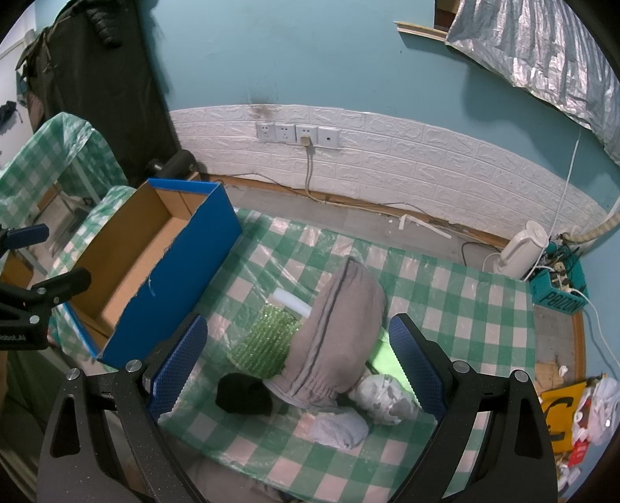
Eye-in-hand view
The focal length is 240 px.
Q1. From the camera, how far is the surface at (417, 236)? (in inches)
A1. 35.5 inches

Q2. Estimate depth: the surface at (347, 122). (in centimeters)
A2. 74.2 centimeters

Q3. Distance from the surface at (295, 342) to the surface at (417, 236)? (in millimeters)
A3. 800 millimeters

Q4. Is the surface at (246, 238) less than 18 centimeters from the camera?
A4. No

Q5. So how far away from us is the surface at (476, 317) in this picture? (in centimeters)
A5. 32.5 centimeters

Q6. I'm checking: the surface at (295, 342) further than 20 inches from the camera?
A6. No

